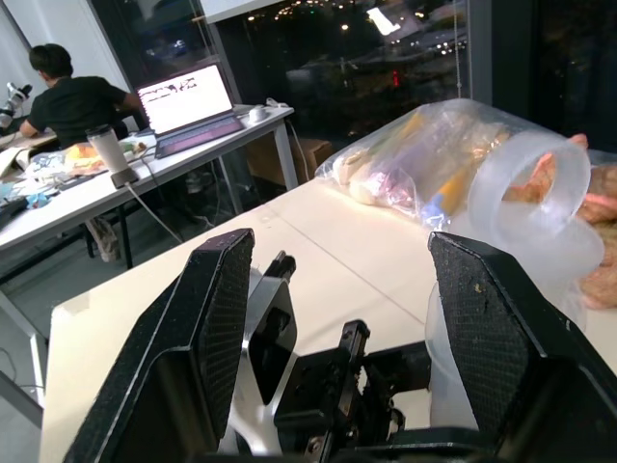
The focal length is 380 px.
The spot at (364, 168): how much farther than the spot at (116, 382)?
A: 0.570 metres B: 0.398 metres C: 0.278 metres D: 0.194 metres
A
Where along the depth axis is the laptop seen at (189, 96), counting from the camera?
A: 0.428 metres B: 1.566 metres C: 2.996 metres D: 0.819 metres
B
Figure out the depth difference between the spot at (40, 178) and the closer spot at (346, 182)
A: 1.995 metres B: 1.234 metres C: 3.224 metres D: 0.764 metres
D
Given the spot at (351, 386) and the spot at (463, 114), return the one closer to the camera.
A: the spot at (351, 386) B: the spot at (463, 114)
A
